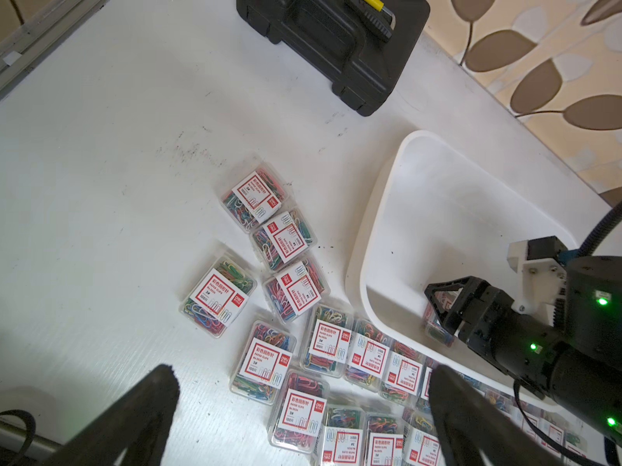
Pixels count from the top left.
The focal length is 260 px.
Report the depth value at the point at (x=9, y=160). Give it in m. Roughly is fine.
=> 0.25
Report the depth value at the point at (x=306, y=367). Give it in m. Roughly is fine.
=> 0.29
Report the depth value at the point at (x=104, y=346). Give it in m. Roughly is fine.
=> 0.25
Report the depth value at the point at (x=470, y=216). Give it in m. Roughly is fine.
=> 0.43
